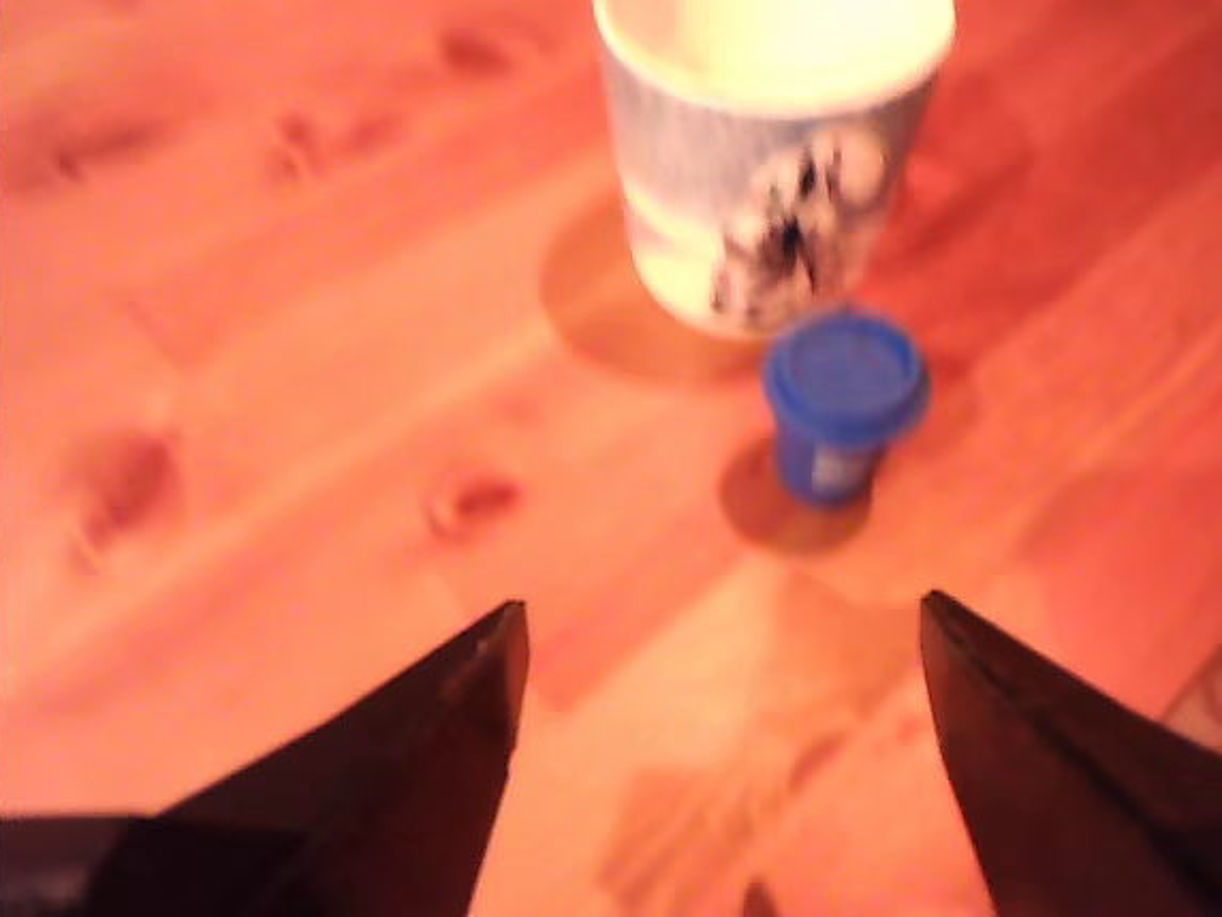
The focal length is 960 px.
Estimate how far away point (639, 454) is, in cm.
24.4
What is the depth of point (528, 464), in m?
0.242
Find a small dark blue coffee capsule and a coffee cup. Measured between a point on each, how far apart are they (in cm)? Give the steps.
Small dark blue coffee capsule: at (840, 405), depth: about 20.4 cm
Coffee cup: at (768, 110), depth: about 20.1 cm
Gap across the image: about 6.3 cm
Depth gap = 20.4 - 20.1 = 0.3 cm
Total distance = sqrt(gap across the image^2 + depth gap^2) = sqrt(6.3^2 + 0.3^2) = 6.3 cm
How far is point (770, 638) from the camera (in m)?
0.216
